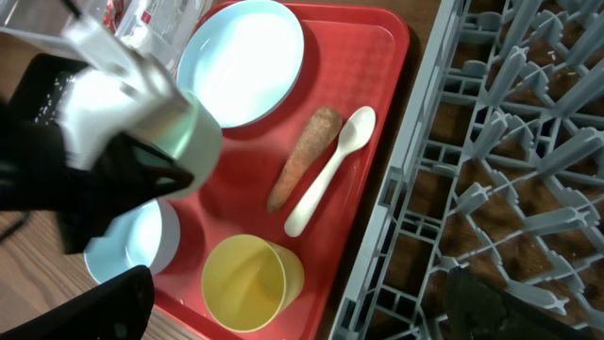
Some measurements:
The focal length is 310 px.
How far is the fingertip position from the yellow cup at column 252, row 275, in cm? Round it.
25
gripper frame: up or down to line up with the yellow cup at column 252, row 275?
down
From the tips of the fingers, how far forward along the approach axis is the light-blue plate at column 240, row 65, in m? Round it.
0.36
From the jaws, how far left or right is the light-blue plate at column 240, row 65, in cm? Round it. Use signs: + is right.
-8
